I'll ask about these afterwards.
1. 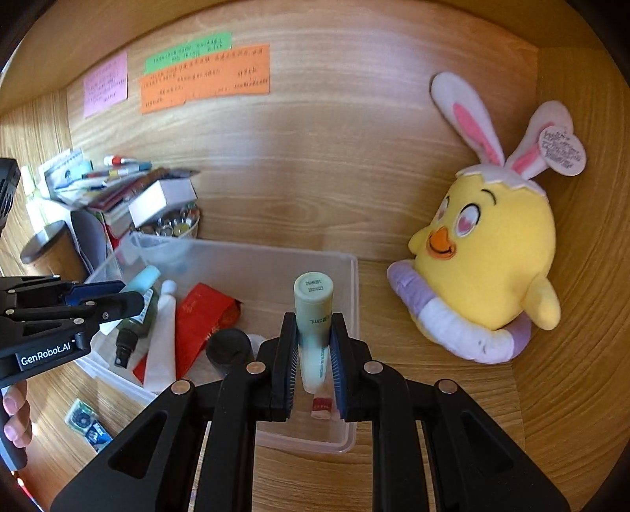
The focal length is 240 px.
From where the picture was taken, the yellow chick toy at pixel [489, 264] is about 14.4 centimetres away.
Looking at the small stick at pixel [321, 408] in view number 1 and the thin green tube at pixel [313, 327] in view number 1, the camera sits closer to the thin green tube.
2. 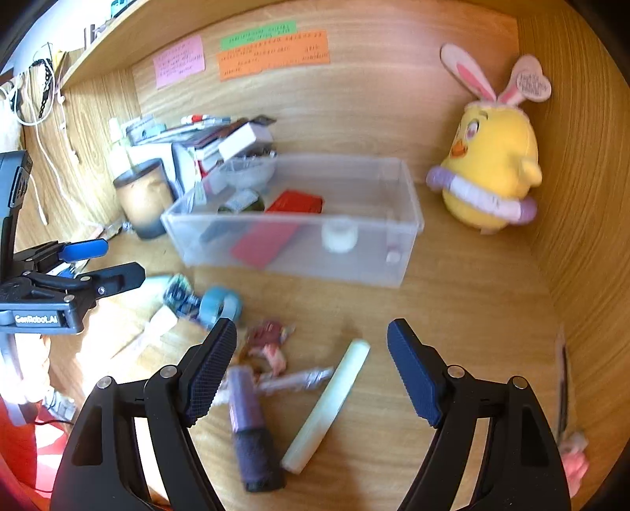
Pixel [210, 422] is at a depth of 14.3 centimetres.
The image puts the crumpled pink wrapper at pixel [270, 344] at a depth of 18.6 centimetres.
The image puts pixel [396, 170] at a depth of 29.2 centimetres.
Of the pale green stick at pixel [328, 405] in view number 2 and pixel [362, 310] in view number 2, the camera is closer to the pale green stick at pixel [328, 405] in view number 2.
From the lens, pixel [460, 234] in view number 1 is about 16.8 centimetres away.
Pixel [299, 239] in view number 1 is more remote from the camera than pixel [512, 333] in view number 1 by 19.7 centimetres.
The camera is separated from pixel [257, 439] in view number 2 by 11.4 centimetres.
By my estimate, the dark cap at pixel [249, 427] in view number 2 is 11.9 centimetres from the camera.
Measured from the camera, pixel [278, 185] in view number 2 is 35.3 centimetres away.
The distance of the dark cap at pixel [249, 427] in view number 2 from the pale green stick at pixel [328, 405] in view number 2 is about 5.4 centimetres.
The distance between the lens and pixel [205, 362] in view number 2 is 7.5 centimetres.
